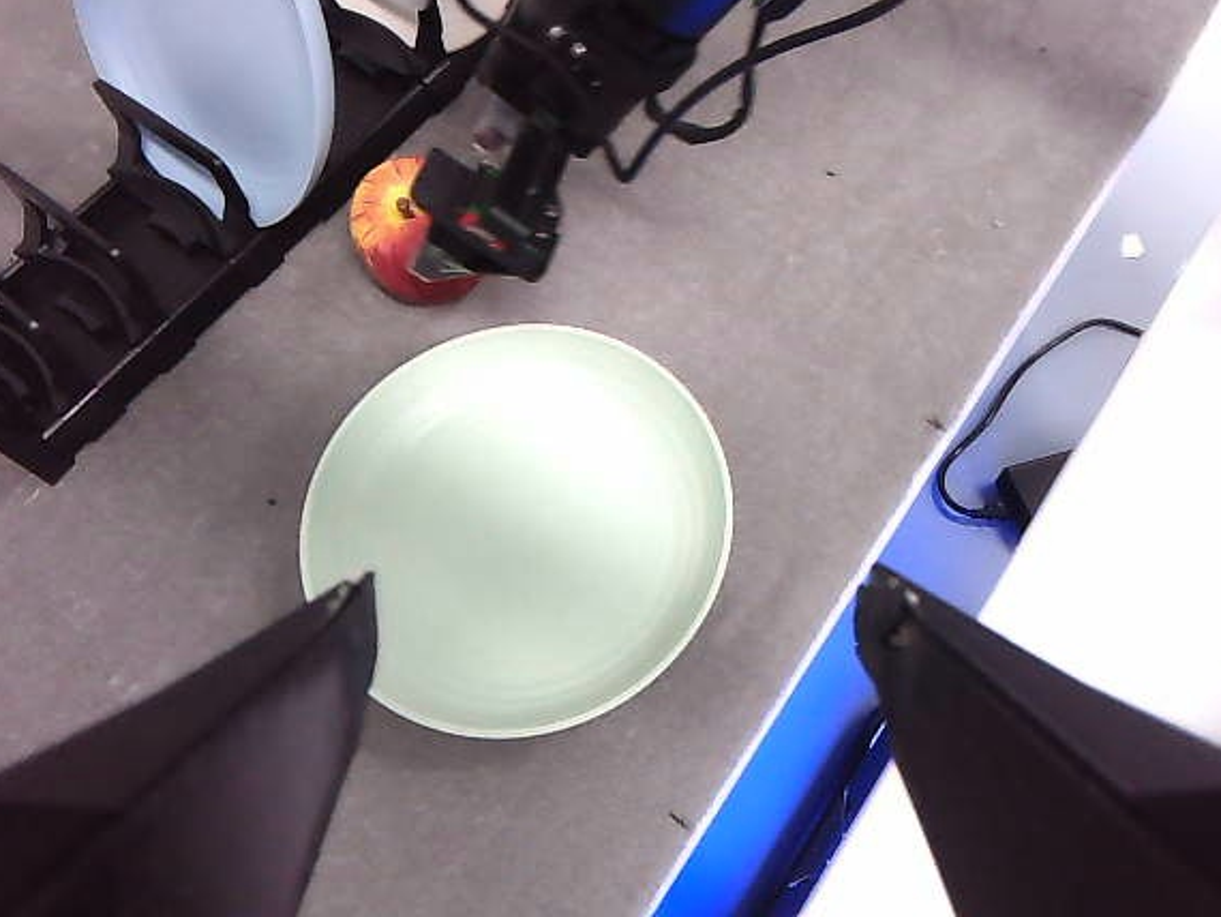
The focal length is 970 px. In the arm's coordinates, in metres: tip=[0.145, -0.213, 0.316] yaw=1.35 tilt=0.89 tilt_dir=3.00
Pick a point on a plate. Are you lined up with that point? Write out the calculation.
Plate: pixel (530, 489)
Where the gripper would land, going straight down: (696, 849)
Gap right in the picture ≈ -0.075 m
Gap up in the picture ≈ 0.159 m
Picture right, in the arm's axes = (cos(yaw), sin(yaw)) = (cos(1.35), sin(1.35)) = (0.219, 0.976)
Picture up, in the arm's axes = (-sin(yaw), cos(yaw)) = (-0.976, 0.219)
Move = gap right × picture right + gap up × picture up = -0.075 × (0.219, 0.976) + 0.159 × (-0.976, 0.219) = (-0.172, -0.038) m
New position = tip + move = (0.145, -0.213) + (-0.172, -0.038) = (-0.027, -0.251) m
Distance to move = √((-0.172)² + (-0.038)²) = 0.176 m
Lined up (within 0.02 m)? 0.176 ≥ 0.02, so no
